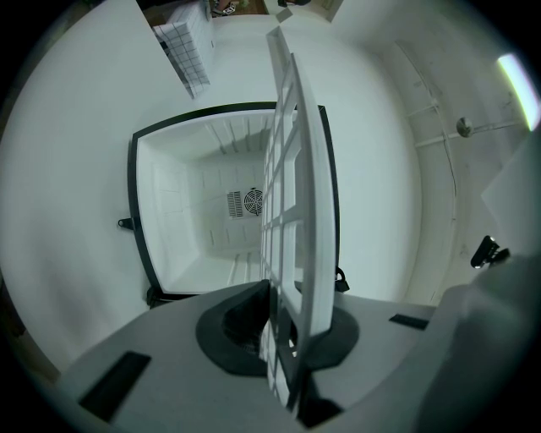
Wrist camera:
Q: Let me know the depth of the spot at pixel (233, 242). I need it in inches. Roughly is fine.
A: 16 inches
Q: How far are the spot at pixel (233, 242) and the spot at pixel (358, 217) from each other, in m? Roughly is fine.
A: 0.61 metres
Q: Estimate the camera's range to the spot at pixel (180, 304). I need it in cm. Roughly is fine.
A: 6 centimetres
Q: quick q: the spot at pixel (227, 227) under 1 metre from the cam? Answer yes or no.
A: yes
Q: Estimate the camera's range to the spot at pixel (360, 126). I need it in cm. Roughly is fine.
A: 59 centimetres
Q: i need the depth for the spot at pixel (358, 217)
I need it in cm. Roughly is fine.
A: 59 centimetres
